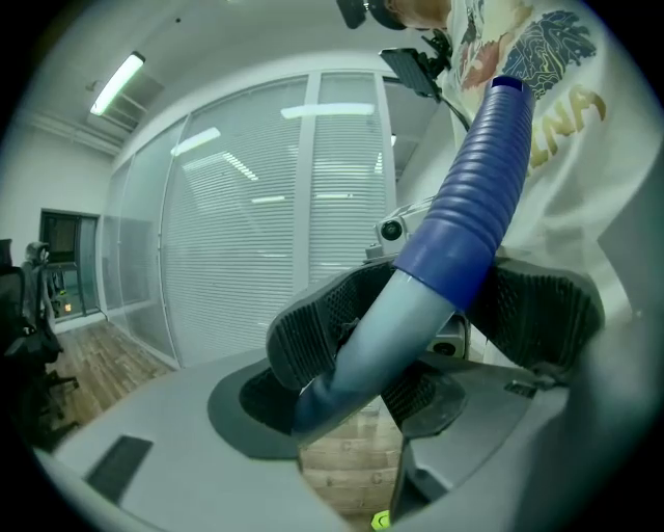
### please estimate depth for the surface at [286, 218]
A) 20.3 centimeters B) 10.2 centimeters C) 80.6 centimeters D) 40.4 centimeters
C) 80.6 centimeters

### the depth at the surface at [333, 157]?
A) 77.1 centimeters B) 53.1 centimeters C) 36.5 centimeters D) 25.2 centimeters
A) 77.1 centimeters

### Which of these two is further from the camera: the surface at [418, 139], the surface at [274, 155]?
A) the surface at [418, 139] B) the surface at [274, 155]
A) the surface at [418, 139]

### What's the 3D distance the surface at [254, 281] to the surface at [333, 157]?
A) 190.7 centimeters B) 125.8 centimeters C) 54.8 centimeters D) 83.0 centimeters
D) 83.0 centimeters

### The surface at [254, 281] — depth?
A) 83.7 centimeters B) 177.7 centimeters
A) 83.7 centimeters

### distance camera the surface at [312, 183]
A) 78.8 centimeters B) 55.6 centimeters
A) 78.8 centimeters

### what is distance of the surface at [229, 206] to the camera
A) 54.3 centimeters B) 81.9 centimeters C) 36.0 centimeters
B) 81.9 centimeters

